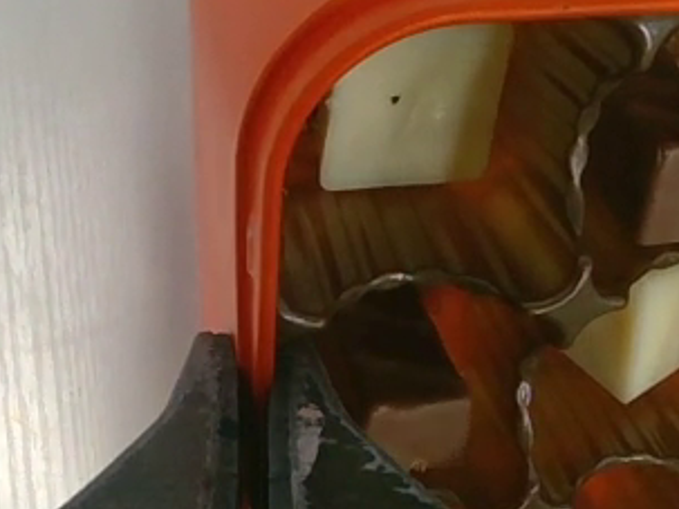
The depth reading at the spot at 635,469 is 18.4 cm.
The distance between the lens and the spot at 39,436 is 26.3 cm.
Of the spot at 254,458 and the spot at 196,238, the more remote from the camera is the spot at 196,238.
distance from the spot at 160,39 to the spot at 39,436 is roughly 11.3 cm
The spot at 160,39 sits 25.6 cm from the camera.
